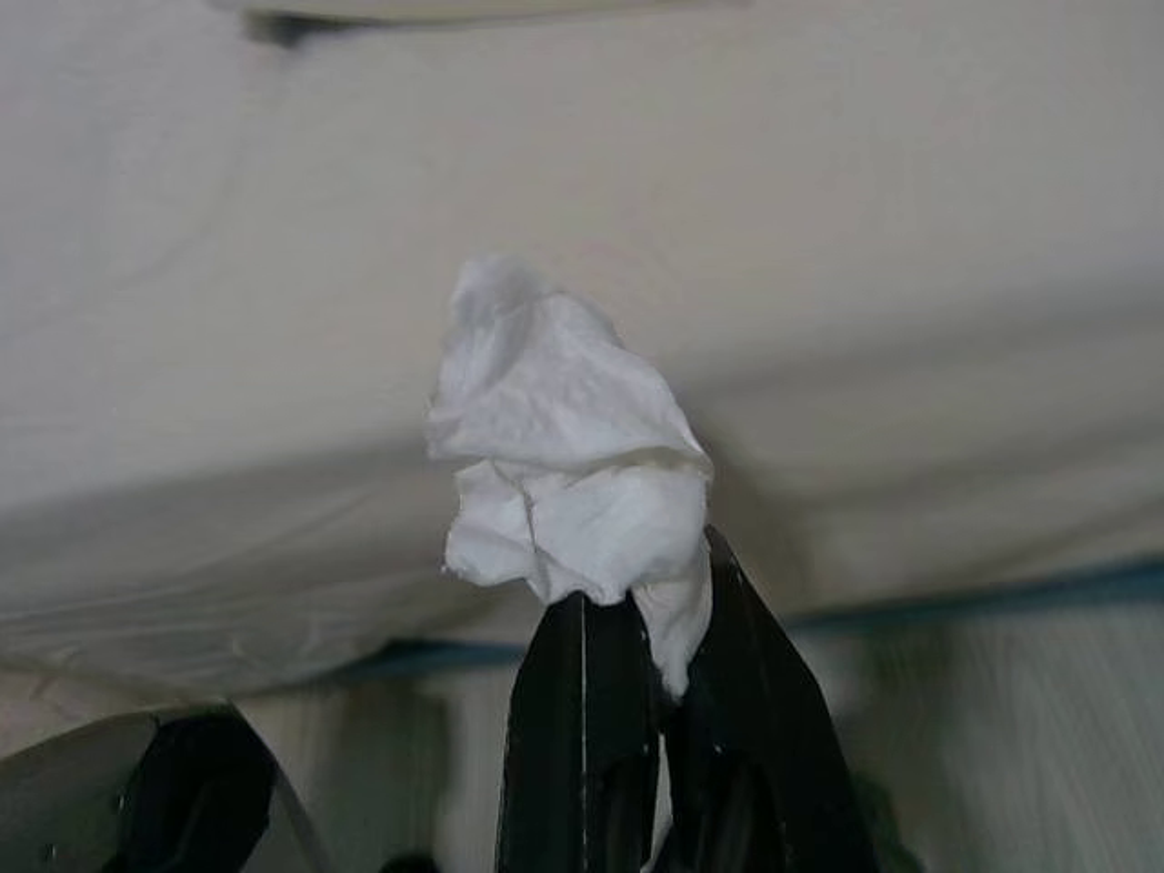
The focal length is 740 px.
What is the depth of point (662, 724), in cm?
7.5
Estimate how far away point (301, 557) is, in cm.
27.2
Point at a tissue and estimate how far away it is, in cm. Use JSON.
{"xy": [584, 482], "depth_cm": 8.2}
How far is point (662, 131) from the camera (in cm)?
21.8
